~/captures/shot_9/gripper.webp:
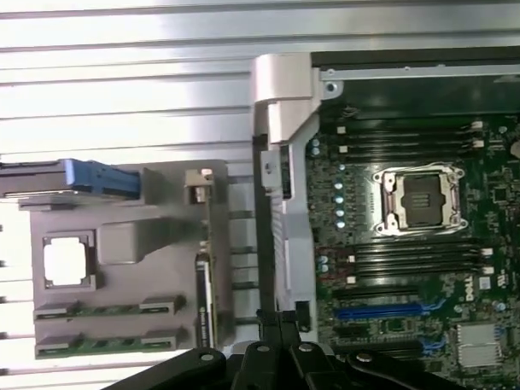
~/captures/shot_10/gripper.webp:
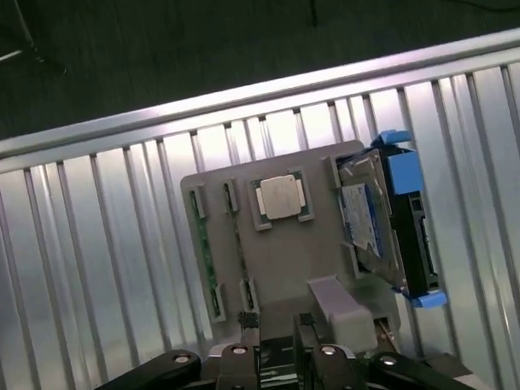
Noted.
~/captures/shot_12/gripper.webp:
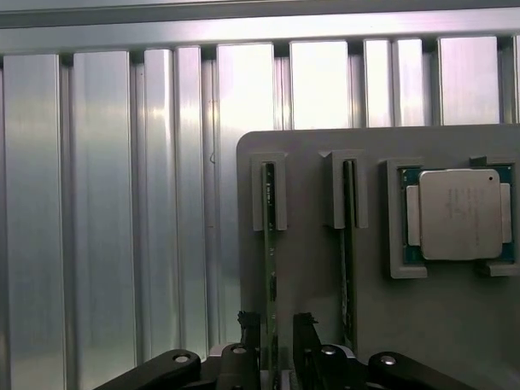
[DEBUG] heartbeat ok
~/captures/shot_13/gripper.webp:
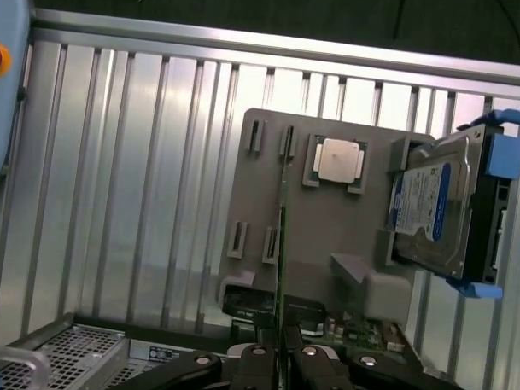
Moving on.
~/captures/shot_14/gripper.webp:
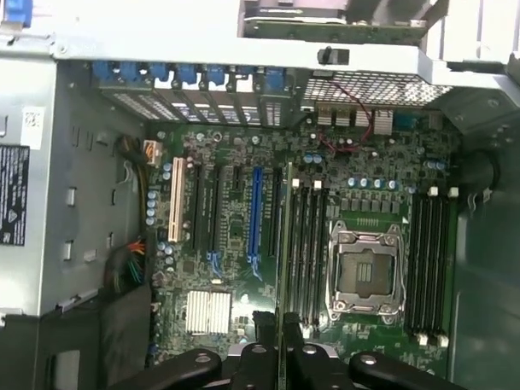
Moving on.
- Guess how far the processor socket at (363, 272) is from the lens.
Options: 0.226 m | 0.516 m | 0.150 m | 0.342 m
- 0.342 m
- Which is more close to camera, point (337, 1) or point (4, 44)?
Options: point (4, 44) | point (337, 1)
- point (4, 44)
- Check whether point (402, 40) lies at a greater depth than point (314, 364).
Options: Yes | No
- Yes
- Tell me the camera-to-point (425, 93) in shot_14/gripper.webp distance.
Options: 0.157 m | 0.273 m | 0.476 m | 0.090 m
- 0.273 m
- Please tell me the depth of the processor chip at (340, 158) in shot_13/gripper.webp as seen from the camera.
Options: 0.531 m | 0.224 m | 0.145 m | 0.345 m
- 0.345 m
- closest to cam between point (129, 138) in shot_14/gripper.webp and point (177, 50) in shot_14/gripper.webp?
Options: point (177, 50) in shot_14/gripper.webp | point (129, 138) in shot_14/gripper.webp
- point (177, 50) in shot_14/gripper.webp
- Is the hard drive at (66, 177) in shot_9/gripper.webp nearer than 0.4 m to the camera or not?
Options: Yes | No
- Yes
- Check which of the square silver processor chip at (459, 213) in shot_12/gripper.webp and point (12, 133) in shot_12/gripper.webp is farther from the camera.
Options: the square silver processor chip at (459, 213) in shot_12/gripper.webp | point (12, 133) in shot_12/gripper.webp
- point (12, 133) in shot_12/gripper.webp
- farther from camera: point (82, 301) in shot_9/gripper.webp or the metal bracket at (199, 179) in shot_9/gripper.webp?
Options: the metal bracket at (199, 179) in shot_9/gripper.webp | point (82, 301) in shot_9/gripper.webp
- point (82, 301) in shot_9/gripper.webp
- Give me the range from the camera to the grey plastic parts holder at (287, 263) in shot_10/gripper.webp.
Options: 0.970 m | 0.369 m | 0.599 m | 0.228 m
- 0.369 m
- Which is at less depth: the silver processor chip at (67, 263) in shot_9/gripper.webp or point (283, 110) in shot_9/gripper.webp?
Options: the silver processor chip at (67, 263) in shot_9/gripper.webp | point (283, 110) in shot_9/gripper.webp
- point (283, 110) in shot_9/gripper.webp
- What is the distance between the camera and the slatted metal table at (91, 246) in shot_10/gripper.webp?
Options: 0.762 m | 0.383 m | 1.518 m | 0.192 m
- 0.383 m
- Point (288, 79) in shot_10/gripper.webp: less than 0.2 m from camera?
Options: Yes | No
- No
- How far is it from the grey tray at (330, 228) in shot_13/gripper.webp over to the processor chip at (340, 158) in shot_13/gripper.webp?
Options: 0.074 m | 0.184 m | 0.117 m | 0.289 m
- 0.074 m
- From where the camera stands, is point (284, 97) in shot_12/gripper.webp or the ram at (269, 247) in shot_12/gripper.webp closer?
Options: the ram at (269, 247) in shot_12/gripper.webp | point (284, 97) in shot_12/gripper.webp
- the ram at (269, 247) in shot_12/gripper.webp
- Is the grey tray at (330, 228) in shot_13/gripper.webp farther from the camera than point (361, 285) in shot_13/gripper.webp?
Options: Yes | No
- Yes
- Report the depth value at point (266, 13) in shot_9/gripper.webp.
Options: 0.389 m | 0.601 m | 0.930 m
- 0.389 m
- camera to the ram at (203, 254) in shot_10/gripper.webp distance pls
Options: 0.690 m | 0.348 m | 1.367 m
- 0.348 m
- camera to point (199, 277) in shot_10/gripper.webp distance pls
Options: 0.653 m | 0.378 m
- 0.378 m
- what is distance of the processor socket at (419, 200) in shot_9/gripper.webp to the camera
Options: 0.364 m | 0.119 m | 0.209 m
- 0.364 m
